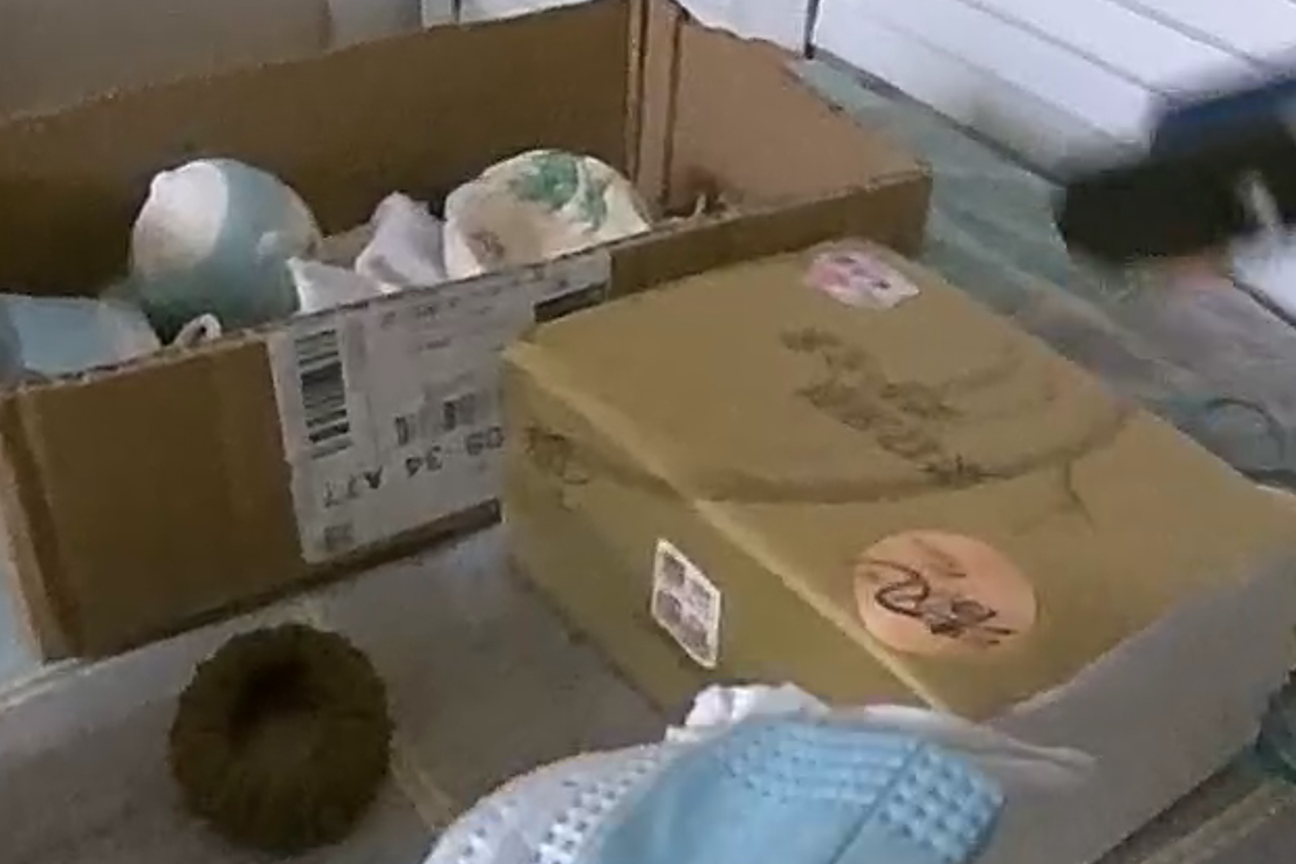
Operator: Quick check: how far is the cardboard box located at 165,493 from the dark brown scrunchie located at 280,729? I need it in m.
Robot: 0.052 metres
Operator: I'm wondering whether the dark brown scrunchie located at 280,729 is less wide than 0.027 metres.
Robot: Nope
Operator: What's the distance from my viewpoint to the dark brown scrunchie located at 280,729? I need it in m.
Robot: 0.293 metres
